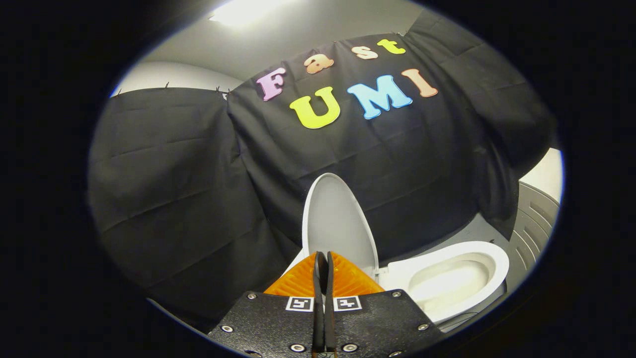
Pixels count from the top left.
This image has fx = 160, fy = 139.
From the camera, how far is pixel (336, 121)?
approx. 36.6 inches

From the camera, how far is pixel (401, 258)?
approx. 40.0 inches

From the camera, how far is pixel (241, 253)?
approx. 33.1 inches

